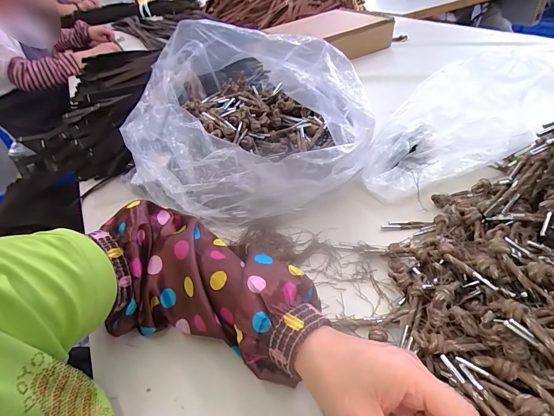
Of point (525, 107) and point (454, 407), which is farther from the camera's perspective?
point (525, 107)

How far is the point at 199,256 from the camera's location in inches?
12.44

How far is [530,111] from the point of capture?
0.474 metres

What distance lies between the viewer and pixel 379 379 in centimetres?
20.4

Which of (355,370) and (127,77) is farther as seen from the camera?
(127,77)

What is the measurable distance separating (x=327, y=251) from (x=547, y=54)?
2.891 ft

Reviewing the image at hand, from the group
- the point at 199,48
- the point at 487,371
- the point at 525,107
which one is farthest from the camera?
the point at 199,48

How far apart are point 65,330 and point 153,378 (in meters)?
0.098

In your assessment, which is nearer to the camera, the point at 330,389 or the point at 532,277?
the point at 330,389

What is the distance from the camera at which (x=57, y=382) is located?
9.40 inches

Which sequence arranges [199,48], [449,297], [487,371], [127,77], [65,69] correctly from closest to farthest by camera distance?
[487,371] → [449,297] → [199,48] → [127,77] → [65,69]

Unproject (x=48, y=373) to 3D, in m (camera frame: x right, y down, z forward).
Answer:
(-0.164, 0.119, 0.233)

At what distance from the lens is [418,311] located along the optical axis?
1.014 ft

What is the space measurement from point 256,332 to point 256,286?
3.6 centimetres

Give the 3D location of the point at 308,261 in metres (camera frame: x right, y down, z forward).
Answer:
(0.039, 0.066, 0.396)

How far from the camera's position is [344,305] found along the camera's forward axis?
34.8cm

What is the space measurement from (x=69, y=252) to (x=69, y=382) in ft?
0.327

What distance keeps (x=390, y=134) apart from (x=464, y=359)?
1.052ft

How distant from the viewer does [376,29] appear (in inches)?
37.82

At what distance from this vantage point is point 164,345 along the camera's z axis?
335 mm

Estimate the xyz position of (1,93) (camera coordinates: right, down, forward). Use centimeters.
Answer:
(-108.4, -45.0, 127.5)

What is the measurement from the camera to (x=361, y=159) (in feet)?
1.346

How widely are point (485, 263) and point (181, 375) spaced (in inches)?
11.70
